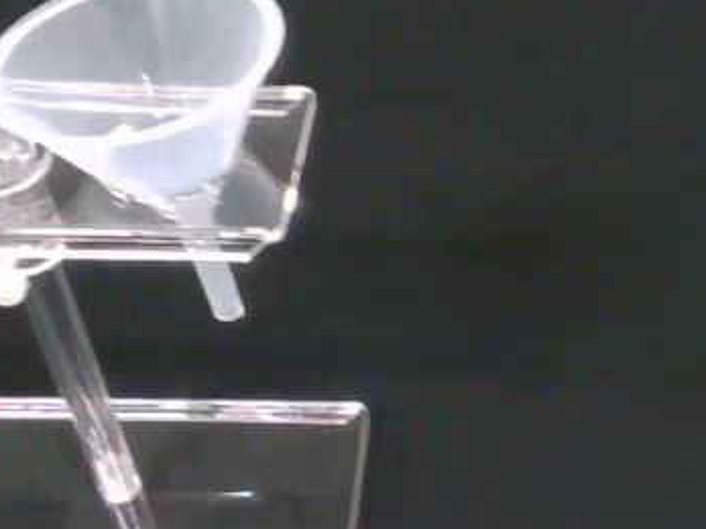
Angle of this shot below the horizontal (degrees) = 44
